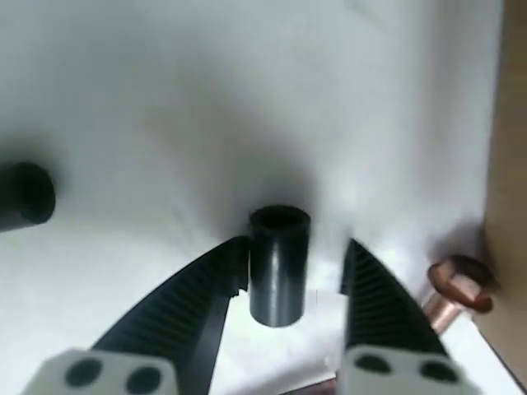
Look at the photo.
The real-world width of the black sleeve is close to 2.0 cm.
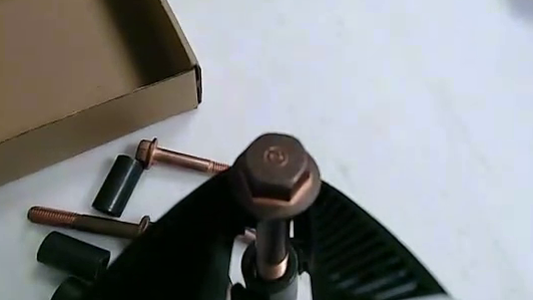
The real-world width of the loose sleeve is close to 1.7 cm.
